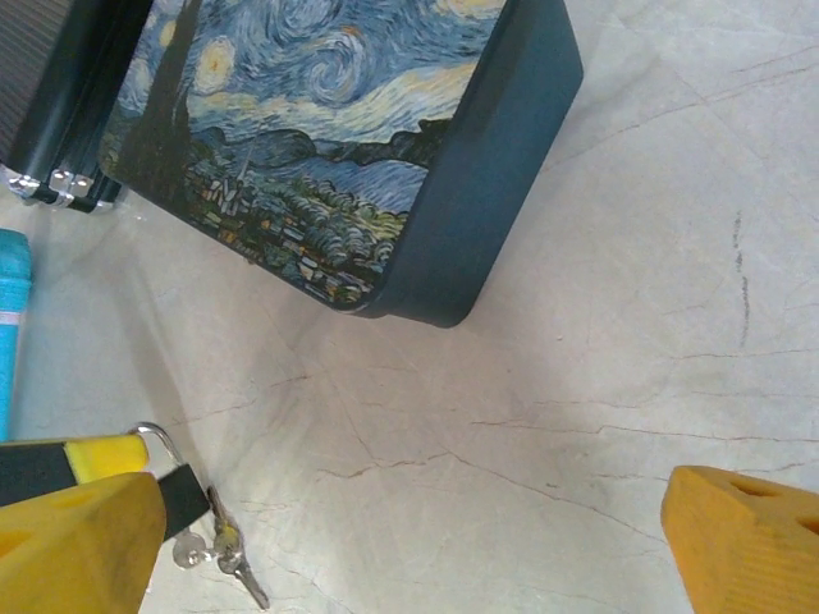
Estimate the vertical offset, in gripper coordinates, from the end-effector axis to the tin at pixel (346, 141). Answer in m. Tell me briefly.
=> Move 0.05 m up.
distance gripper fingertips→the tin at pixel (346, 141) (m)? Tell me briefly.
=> 0.11 m away.
